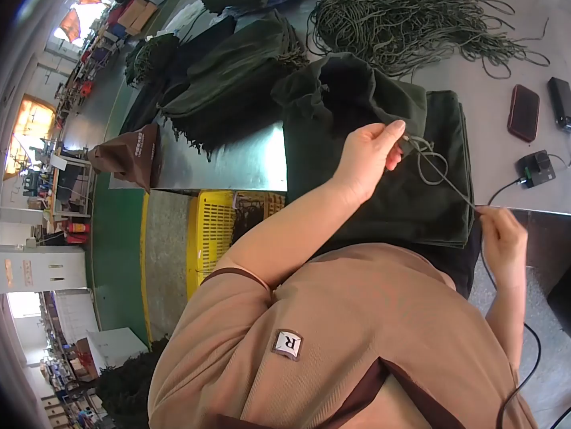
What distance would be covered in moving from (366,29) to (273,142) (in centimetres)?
40.6

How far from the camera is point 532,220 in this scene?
68.7 cm

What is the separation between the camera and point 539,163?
0.291 metres

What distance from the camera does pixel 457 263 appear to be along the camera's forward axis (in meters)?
0.405

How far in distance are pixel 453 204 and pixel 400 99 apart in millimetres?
217

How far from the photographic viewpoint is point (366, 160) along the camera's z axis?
29.2cm

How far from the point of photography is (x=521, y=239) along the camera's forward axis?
0.212 metres

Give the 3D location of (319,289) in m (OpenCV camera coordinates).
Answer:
(0.036, 0.084, 0.264)

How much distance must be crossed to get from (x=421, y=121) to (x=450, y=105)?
128mm

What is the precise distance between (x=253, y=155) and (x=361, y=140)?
1.293ft

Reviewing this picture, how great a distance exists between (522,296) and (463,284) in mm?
187

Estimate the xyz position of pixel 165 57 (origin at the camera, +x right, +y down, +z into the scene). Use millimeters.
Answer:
(-628, -724, 900)

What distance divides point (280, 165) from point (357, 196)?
1.087ft

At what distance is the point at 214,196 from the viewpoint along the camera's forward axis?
117.5 centimetres

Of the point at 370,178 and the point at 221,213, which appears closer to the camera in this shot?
the point at 370,178

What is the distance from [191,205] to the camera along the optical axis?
1548mm

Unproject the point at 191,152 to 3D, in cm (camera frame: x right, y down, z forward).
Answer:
(-31.9, -20.0, 75.8)

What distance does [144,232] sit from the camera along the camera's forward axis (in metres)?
1.878

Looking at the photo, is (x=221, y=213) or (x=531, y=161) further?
(x=221, y=213)

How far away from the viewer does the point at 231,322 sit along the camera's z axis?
220mm
